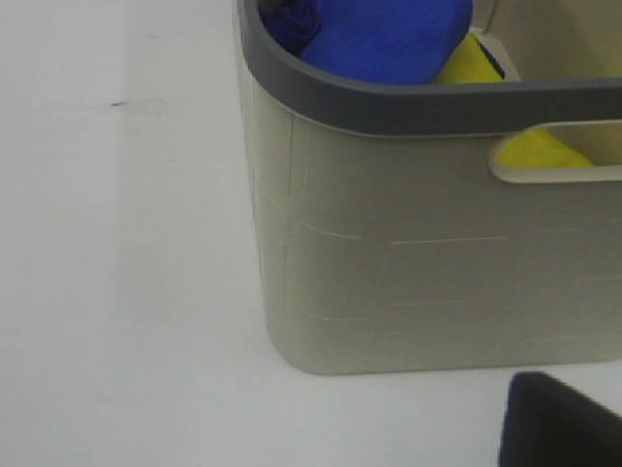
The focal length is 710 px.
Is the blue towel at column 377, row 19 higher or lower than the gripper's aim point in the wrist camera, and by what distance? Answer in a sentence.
In the end effector frame, the vertical misalignment between the approach axis and the blue towel at column 377, row 19 is 4.3 centimetres up.

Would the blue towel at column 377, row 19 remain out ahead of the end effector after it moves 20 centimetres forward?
yes

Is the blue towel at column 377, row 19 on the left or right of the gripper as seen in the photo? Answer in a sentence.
The blue towel at column 377, row 19 lies to the gripper's right.

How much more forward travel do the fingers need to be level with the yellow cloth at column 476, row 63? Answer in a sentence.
The yellow cloth at column 476, row 63 lies ahead of the gripper tips, along the gripper axis, by 39.9 centimetres.

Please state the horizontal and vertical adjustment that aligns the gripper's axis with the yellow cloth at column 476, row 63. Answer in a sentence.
In the plane normal to the approach direction, the tool must move to align with the yellow cloth at column 476, row 63 by 18.0 centimetres to the right and 1.1 centimetres up.

